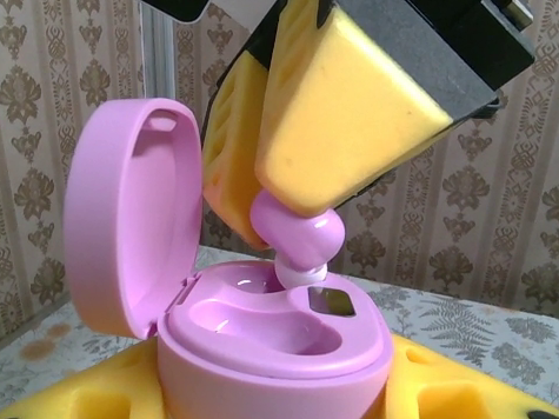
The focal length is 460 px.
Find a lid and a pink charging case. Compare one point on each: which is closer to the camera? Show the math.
Lid: at (133, 251), depth ≈ 8.2 cm
Pink charging case: at (274, 383), depth ≈ 5.9 cm
Depths: 5.9 < 8.2
Closer to the camera: pink charging case
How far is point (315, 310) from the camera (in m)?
0.080
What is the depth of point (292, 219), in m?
0.092
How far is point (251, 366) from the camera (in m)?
0.060
